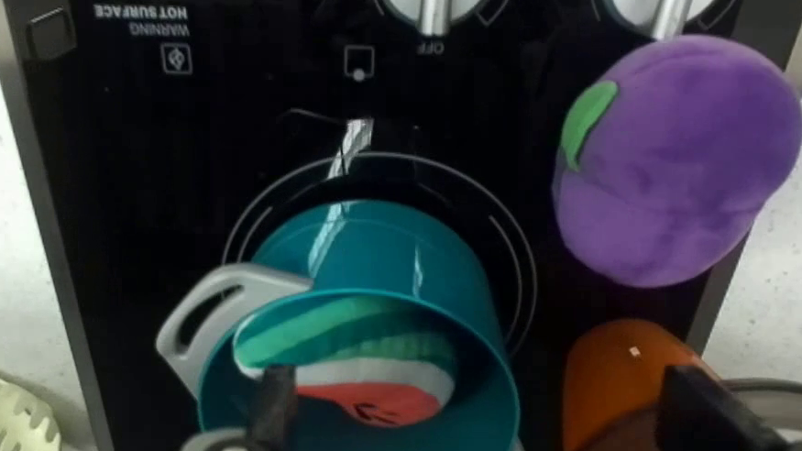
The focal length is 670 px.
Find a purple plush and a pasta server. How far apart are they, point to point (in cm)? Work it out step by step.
Purple plush: at (677, 159), depth ≈ 19.6 cm
Pasta server: at (17, 420), depth ≈ 35.6 cm
Gap across the image ≈ 28.9 cm
Depth gap = 35.6 - 19.6 = 16.0 cm
Straight-line distance = √(gap across the image² + depth gap²) = √(28.9² + 16.0²) = 33.0 cm
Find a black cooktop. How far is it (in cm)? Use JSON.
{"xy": [197, 78], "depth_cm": 25.6}
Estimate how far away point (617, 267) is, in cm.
22.7
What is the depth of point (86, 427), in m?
0.37
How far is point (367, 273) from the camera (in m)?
0.22
